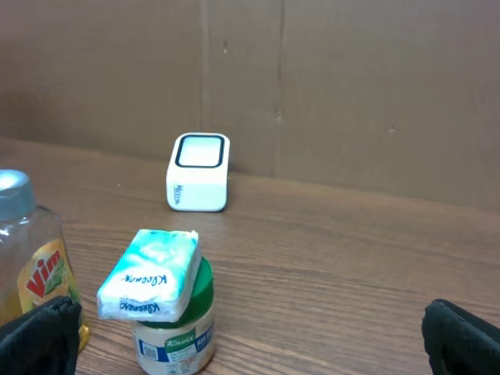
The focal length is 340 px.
Operator: Suppose the frame gets spun around a half turn. Would the bottle @ column 23, row 268 then be to the left or right of the jar @ column 174, row 344?
A: right
B: left
Robot: A
Operator: Filling the blank in 'the jar @ column 174, row 344 is to the ___ of the bottle @ column 23, row 268', which word makes it true, right or left?
A: right
B: left
Robot: A
Operator: Suppose the Kleenex pack @ column 146, row 289 moved straight down the image without any sideways drift. Would it end up in the right half of the frame?
A: yes
B: no
Robot: B
Operator: Sliding the camera sideways to get the Kleenex pack @ column 146, row 289 out of the shot quickest, which way should it move, left or right?
A: left
B: right
Robot: B
